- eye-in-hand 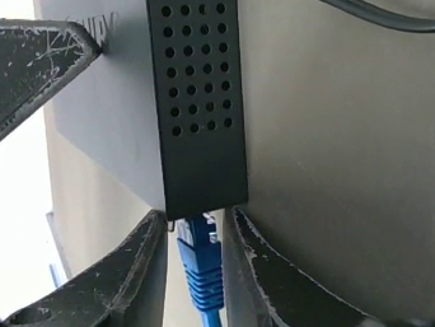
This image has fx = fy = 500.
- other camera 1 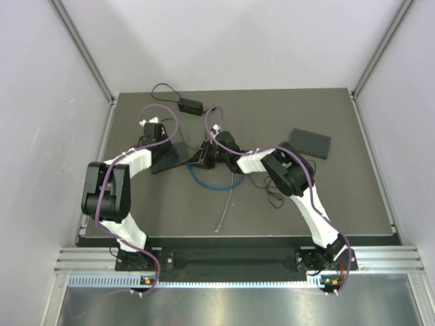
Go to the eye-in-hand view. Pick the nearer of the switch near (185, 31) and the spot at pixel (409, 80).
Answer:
the spot at pixel (409, 80)
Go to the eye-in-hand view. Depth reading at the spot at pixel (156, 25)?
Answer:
~120 mm
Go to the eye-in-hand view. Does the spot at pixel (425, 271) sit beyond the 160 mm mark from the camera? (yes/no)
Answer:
no
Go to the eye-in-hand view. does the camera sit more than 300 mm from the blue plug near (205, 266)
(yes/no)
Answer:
no
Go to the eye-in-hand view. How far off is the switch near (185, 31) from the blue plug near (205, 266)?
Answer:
~68 mm
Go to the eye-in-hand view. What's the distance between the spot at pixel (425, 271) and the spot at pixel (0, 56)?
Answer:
~126 mm
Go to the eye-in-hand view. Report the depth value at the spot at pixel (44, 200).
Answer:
~648 mm
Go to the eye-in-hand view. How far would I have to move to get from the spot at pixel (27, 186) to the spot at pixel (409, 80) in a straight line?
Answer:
~610 mm
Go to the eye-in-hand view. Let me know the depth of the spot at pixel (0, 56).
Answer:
~145 mm
